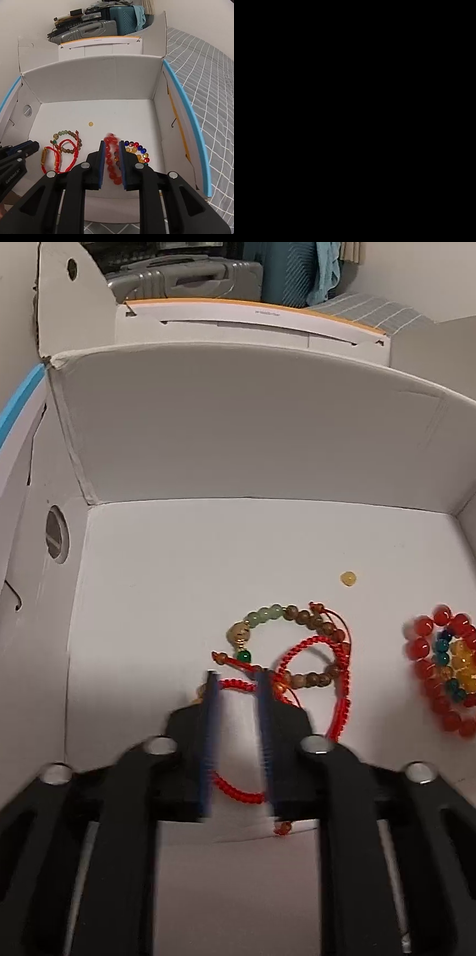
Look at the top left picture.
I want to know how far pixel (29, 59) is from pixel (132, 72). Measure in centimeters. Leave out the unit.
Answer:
28.5
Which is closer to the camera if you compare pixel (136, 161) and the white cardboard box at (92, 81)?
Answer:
pixel (136, 161)
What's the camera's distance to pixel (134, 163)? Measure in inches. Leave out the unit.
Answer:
3.3
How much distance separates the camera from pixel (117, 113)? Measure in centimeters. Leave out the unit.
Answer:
25.2
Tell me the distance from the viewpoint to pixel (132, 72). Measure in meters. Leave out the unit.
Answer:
0.209
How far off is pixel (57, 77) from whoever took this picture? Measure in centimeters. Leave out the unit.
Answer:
21.3
